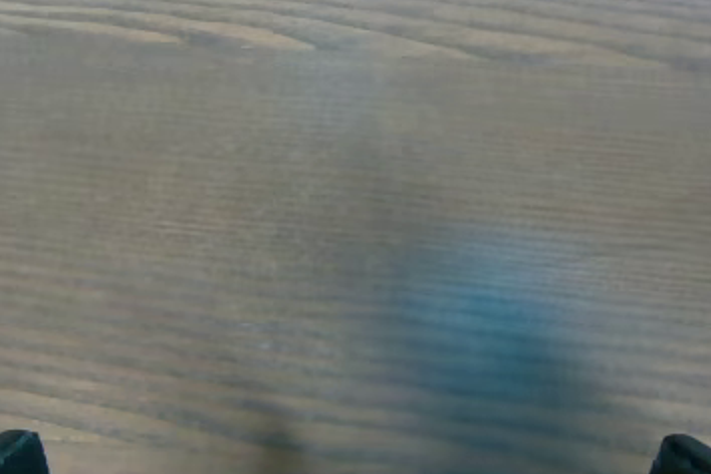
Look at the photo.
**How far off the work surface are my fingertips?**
To bring its tips level with the work surface, the hand must descend 10 centimetres.

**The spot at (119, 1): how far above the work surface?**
The spot at (119, 1) is 0 centimetres above the work surface.

